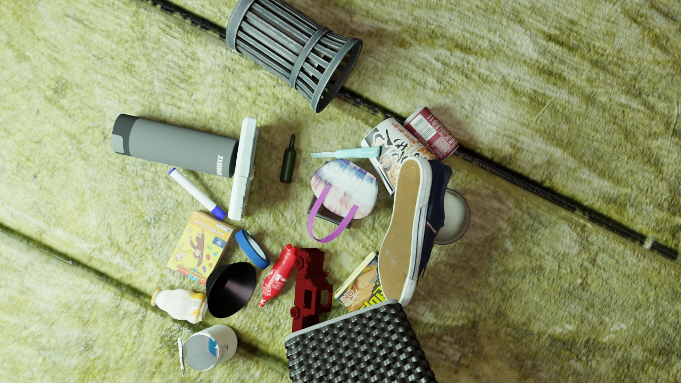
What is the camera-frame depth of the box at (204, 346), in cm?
95.2
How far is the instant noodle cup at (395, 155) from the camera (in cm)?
99.1
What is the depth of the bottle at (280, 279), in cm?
101.3
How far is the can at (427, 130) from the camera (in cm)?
101.3
